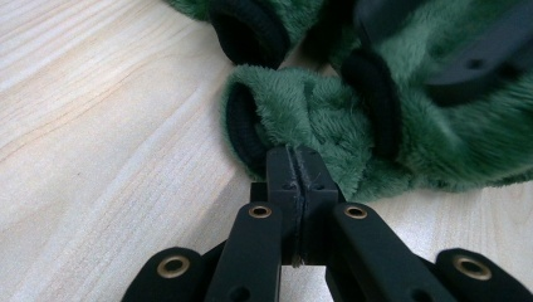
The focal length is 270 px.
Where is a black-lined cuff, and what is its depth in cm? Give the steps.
Location: (243, 130)
Opposite edges: (232, 91), (259, 174)
Apparent span = √((259 - 232)² + (174 - 91)²) = 87 px
Real span ≈ 3.5 cm
Distance = focal length · real span / apparent span = 270 · 3.5 / 87 = 10.9 cm
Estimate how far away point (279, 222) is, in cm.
6.5
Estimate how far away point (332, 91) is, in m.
0.110
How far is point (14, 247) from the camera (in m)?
0.088
